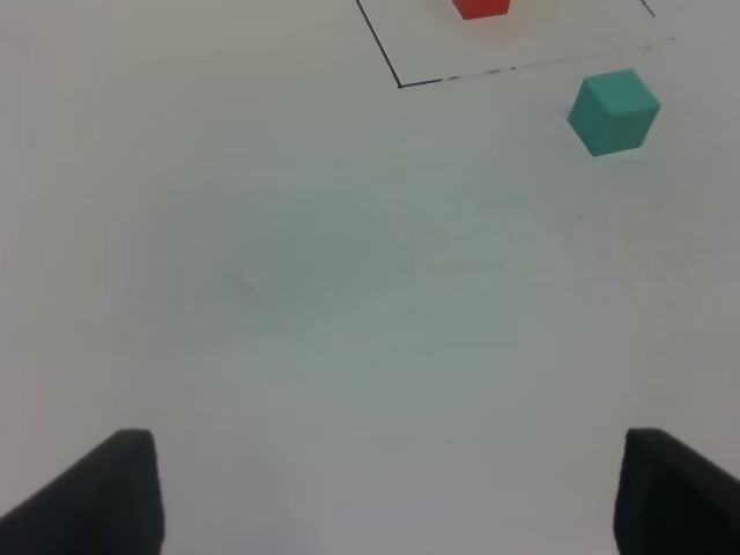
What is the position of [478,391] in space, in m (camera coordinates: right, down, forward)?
(0.061, 0.065, 0.391)

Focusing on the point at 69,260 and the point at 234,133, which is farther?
the point at 234,133

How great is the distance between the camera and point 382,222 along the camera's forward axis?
459mm

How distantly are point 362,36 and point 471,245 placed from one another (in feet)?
0.731

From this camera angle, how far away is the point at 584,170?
492 mm

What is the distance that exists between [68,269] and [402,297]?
0.203 meters

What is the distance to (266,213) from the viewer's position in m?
0.460

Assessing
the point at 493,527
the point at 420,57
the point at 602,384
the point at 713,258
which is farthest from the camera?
the point at 420,57

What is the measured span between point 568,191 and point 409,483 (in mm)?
234

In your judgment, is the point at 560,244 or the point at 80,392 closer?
the point at 80,392

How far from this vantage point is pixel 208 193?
0.468 m

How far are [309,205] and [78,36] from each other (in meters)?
0.253

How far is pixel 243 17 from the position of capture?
580 mm

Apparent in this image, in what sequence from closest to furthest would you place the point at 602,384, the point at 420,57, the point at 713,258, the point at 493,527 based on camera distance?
the point at 493,527 → the point at 602,384 → the point at 713,258 → the point at 420,57

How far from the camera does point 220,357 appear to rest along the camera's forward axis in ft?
1.304

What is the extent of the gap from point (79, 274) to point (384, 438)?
8.23 inches

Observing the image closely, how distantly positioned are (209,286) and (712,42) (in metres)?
0.454

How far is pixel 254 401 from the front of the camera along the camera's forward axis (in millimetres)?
382

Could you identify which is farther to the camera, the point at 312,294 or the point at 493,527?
the point at 312,294

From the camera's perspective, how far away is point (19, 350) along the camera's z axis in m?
0.396

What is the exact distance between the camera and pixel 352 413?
380 millimetres

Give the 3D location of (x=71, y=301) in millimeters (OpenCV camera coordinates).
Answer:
(-174, 16, 415)

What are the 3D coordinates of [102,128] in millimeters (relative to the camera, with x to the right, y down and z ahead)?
(-187, -102, 499)
